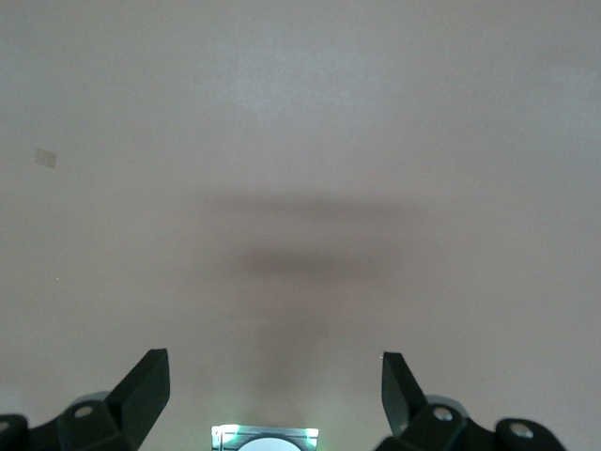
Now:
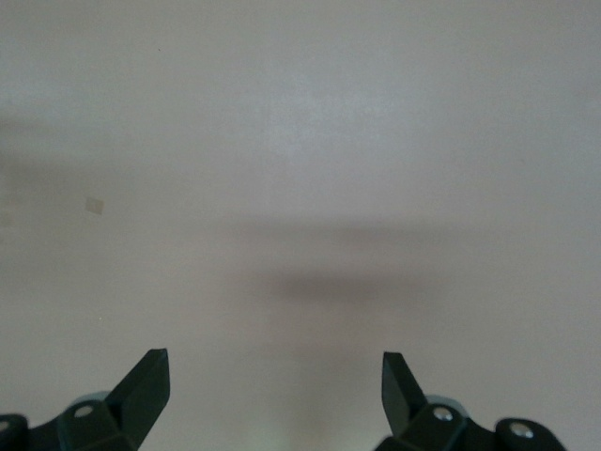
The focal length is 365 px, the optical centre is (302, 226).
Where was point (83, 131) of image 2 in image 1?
[28, 74]
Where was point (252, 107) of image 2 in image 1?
[218, 57]
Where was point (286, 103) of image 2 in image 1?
[255, 54]
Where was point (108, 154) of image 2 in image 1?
[60, 102]
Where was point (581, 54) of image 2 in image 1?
[546, 19]
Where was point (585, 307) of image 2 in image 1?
[532, 265]
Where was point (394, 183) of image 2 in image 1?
[363, 143]
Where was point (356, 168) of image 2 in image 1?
[325, 126]
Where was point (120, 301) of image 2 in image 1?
[79, 260]
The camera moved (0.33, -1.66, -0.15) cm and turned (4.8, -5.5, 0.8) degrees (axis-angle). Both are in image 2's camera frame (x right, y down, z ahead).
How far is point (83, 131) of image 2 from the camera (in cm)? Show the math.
In image 1: (28, 74)
Lens distortion: small
With the camera's turn undone = (28, 74) rotated by (-4.8, 5.5, -0.8) degrees = (84, 120)
Parallax in y = 120 - 131 = -11 px
Pixels from centre = 120 - 226 = -106 px
Depth = (focal length * move down - pixels from centre * move ahead) / parallax = (365 * (-1.66) - (-106) * (-0.15)) / (-11) = (-605.9 - 15.9) / (-11) = -621.8 / (-11) = 56.5 cm
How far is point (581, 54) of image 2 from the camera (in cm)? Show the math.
In image 1: (546, 19)
Lens distortion: small
With the camera's turn undone = (546, 19) rotated by (-4.8, 5.5, -0.8) degrees = (585, 41)
Parallax in y = 41 - 54 = -13 px
Pixels from centre = 41 - 226 = -185 px
Depth = (focal length * move down - pixels from centre * move ahead) / parallax = (365 * (-1.66) - (-185) * (-0.15)) / (-13) = (-605.9 - 27.75) / (-13) = -633.65 / (-13) = 48.7 cm
